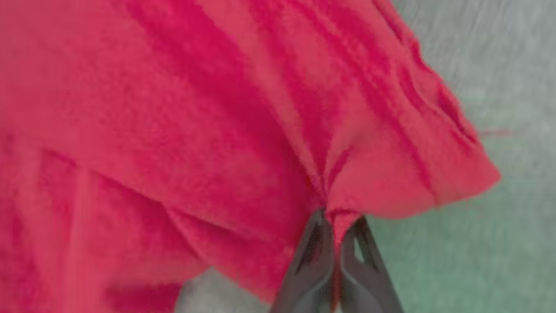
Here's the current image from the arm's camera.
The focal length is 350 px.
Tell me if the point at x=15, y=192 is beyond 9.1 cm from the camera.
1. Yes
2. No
1
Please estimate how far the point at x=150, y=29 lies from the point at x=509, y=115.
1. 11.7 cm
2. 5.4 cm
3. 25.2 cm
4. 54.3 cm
1
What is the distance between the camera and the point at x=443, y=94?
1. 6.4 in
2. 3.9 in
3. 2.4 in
2
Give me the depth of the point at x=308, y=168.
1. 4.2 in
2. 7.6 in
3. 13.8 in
1
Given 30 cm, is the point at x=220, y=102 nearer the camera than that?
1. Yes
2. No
1
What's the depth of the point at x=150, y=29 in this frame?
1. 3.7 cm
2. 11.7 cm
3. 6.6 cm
2
